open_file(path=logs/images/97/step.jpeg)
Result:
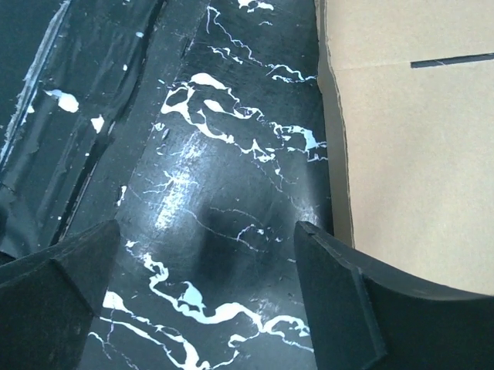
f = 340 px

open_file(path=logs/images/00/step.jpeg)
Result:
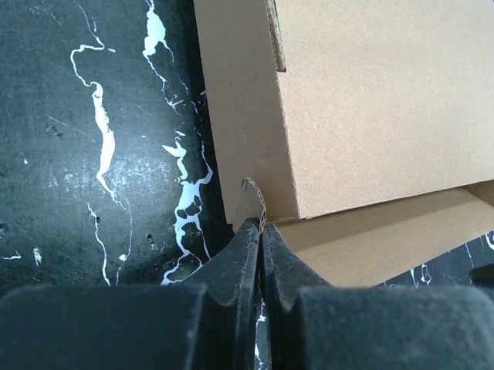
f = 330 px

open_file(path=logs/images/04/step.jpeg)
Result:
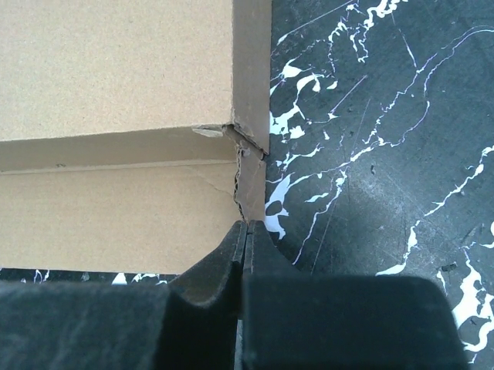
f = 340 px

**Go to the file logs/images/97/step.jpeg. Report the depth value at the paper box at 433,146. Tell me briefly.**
Around 23.6 cm.

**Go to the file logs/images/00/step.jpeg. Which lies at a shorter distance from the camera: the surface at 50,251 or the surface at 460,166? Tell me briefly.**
Closer: the surface at 50,251

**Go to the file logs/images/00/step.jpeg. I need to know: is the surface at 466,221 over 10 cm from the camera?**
yes

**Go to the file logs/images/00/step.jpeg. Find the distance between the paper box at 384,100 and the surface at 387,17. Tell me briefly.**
approx 5.0 cm

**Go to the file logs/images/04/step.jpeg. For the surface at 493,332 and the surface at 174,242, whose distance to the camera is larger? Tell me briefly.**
It would be the surface at 174,242.

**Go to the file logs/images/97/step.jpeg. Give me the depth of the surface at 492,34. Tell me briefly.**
Somewhere near 23.6 cm.

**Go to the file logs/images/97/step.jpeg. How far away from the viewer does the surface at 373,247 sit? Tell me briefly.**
The surface at 373,247 sits about 23.7 cm away.

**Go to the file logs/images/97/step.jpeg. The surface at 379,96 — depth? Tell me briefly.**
Depth: 23.8 cm.

